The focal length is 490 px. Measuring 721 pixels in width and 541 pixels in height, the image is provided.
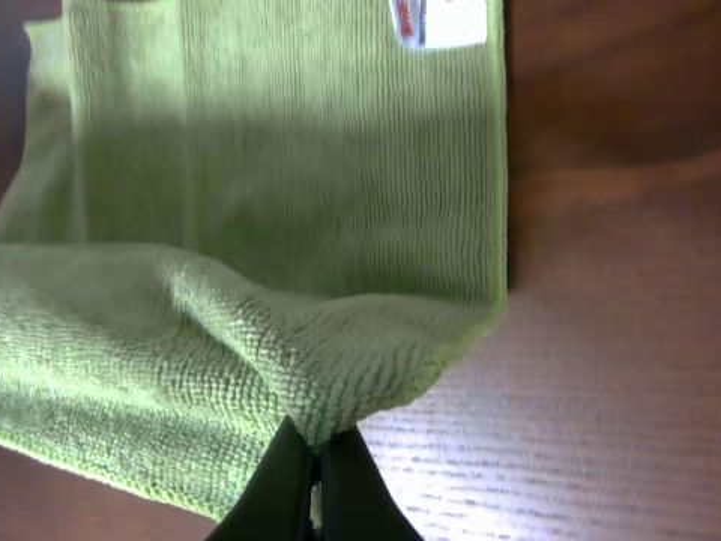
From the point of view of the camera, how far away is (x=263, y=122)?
0.213 metres

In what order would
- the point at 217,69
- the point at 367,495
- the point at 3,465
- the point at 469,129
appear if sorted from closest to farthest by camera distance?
the point at 367,495
the point at 469,129
the point at 217,69
the point at 3,465

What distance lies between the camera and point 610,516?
167 millimetres

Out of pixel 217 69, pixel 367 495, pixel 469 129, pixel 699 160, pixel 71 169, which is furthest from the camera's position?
pixel 71 169

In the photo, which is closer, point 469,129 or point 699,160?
point 699,160

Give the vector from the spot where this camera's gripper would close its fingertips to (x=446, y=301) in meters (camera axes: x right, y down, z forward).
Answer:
(0.040, -0.023, 0.088)

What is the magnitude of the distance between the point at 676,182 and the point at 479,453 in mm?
110

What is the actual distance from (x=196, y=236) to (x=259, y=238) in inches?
1.46

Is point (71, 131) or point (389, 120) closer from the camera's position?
point (389, 120)

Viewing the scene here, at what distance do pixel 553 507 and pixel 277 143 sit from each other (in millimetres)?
175

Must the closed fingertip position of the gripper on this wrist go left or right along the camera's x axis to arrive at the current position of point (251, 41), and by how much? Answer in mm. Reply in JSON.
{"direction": "left", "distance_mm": 39}

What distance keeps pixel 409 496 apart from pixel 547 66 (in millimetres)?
165

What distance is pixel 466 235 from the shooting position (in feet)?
0.587

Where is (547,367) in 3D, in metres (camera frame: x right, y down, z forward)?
(0.063, 0.033, 0.172)

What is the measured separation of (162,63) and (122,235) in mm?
92

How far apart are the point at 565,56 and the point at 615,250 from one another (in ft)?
0.211

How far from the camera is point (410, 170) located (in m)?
0.187

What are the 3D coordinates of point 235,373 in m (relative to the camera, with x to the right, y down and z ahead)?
(-0.030, 0.025, 0.116)

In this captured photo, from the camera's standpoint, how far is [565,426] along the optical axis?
171 mm

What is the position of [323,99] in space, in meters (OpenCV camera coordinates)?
(-0.015, -0.070, 0.199)

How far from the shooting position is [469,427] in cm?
18.4

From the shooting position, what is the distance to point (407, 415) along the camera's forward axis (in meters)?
0.194

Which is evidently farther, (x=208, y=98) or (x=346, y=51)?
(x=208, y=98)

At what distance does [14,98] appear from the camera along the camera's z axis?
11.52 inches

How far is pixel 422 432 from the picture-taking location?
19.2cm

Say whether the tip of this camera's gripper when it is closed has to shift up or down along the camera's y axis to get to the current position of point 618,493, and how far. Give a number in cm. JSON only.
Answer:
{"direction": "down", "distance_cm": 3.8}

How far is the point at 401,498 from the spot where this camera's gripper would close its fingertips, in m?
0.120
